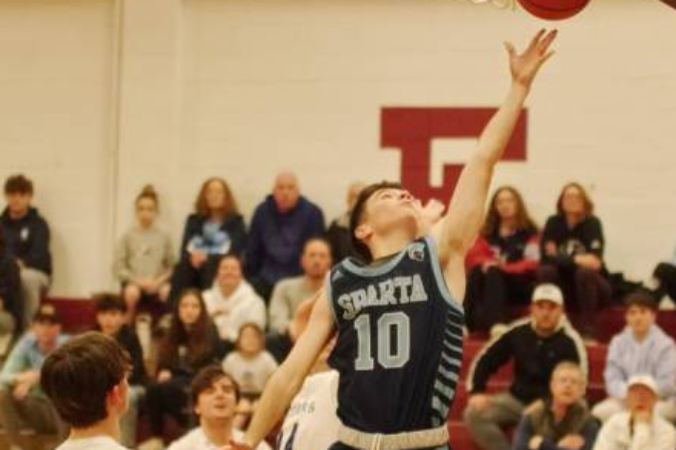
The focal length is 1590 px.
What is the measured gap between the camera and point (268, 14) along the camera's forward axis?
48.0ft

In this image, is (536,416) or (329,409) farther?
(536,416)

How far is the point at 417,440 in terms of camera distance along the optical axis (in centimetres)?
508

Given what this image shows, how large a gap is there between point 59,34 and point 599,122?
16.8 feet

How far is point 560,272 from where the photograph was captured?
42.3ft

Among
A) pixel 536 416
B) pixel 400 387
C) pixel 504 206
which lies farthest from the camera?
pixel 504 206

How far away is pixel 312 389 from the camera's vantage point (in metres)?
6.78

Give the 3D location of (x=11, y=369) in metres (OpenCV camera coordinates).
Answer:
(-2.58, 1.14, 12.55)

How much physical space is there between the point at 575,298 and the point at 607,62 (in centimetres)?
227

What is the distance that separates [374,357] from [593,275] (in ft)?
25.4

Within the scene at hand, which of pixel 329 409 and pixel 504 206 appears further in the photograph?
pixel 504 206

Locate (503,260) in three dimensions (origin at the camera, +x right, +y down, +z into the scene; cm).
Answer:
(137, 29, 1329)

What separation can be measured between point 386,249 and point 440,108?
29.4 feet

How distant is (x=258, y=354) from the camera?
12.2 m

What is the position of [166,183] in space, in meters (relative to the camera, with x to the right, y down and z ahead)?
(-1.57, -0.38, 14.60)

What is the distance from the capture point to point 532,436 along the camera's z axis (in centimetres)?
1093

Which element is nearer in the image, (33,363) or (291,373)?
(291,373)

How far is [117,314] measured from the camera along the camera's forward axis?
12386 mm

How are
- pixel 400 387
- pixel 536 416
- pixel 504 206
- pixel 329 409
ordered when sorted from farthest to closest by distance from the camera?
1. pixel 504 206
2. pixel 536 416
3. pixel 329 409
4. pixel 400 387

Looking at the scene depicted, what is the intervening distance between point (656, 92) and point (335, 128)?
286cm

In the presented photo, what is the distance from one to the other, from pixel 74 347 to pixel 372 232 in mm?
1241

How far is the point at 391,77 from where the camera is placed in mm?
14373

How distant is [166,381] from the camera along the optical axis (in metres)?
11.9
